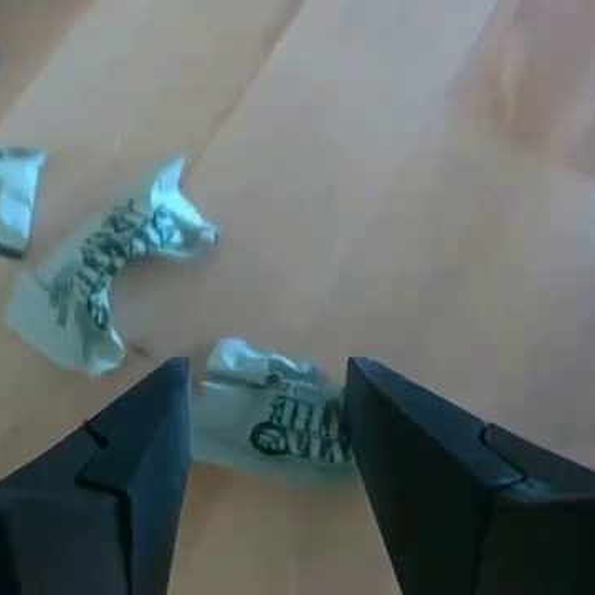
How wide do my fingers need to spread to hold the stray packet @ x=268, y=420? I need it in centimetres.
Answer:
2.9 cm.
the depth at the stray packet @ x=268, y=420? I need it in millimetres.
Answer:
103 mm.
